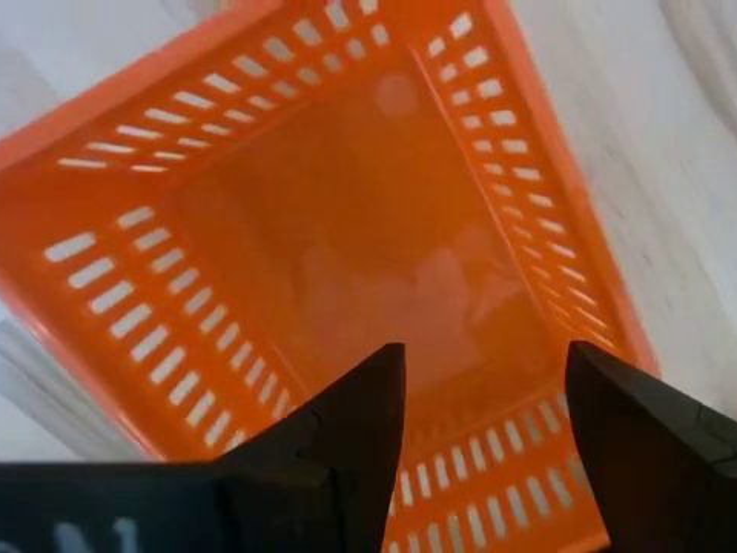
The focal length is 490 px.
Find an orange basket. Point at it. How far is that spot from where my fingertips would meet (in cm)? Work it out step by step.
Where the fingertips would meet: at (483, 362), depth ≈ 10.9 cm
Orange basket: at (300, 198), depth ≈ 15.9 cm
Forward = object depth − fingertip depth = 15.9 − 10.9 = 5.0 cm
Right of the fingertips ≈ -5.4 cm
Down from the fingertips ≈ -4.4 cm
Straight-line distance = √(forward² + right² + down²) = √(5.0² + (-5.4)² + (-4.4)²) = 8.6 cm
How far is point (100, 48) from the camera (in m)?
0.14
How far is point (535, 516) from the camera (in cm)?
16.4
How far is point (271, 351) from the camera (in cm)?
17.4
